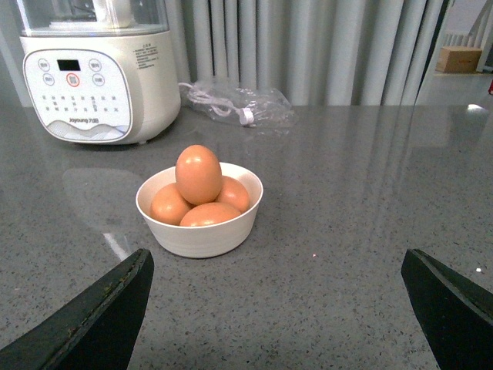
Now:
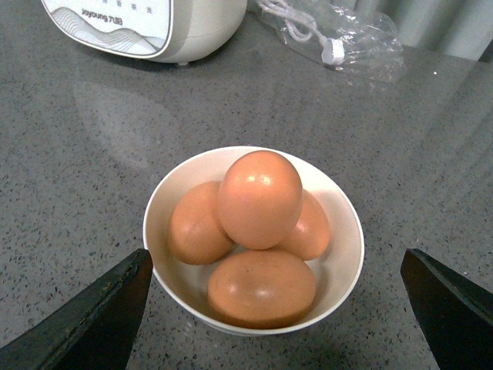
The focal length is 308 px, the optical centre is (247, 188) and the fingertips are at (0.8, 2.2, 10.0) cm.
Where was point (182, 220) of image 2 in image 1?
[159, 205]
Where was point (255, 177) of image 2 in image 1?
[190, 159]
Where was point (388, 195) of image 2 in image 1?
[292, 182]
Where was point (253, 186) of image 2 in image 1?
[190, 163]
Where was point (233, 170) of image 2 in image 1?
[178, 162]
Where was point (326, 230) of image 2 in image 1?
[246, 196]
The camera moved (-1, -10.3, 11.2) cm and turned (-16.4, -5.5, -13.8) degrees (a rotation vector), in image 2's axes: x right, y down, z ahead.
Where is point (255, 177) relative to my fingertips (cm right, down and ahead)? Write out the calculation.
Match in image 1: (190, 159)
Lens distortion: small
Without the rotation = (190, 159) rotated by (16.4, 5.5, 13.8) degrees = (237, 56)
Disparity in y = 56 − 177 = -121 px
Pixels from centre = 56 − 188 = -132 px
Depth = (focal length × move down − pixels from centre × move ahead) / disparity = (308 × (-10.3) − (-132) × 11.2) / (-121) = (-3172.4 − (-1478.4)) / (-121) = -1694 / (-121) = 14.0 cm
Right of the camera = (x − centre x) × depth / focal length = (255 − 247) × 14.0 / 308 = 0.4 cm
Down from the camera = (y − centre y) × depth / focal length = (177 − 188) × 14.0 / 308 = -0.5 cm
From the fingertips = (right, down, depth) − fingertips = (0.4, -0.5, 14.0) − (0.8, 2.2, 10.0) = (-0.4, -2.7, 4.0) cm
If I closed now, would that point be between the fingertips? no
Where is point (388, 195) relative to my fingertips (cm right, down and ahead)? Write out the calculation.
Match in image 1: (292, 182)
Lens distortion: small
Without the rotation = (292, 182) rotated by (16.4, 5.5, 13.8) degrees = (336, 106)
Disparity in y = 106 − 195 = -89 px
Pixels from centre = 106 − 188 = -82 px
Depth = (focal length × move down − pixels from centre × move ahead) / disparity = (308 × (-10.3) − (-82) × 11.2) / (-89) = (-3172.4 − (-918.4)) / (-89) = -2254 / (-89) = 25.3 cm
Right of the camera = (x − centre x) × depth / focal length = (388 − 247) × 25.3 / 308 = 11.6 cm
Down from the camera = (y − centre y) × depth / focal length = (195 − 188) × 25.3 / 308 = 0.6 cm
From the fingertips = (right, down, depth) − fingertips = (11.6, 0.6, 25.3) − (0.8, 2.2, 10.0) = (10.8, -1.6, 15.3) cm
If I closed now, would that point be between the fingertips? no
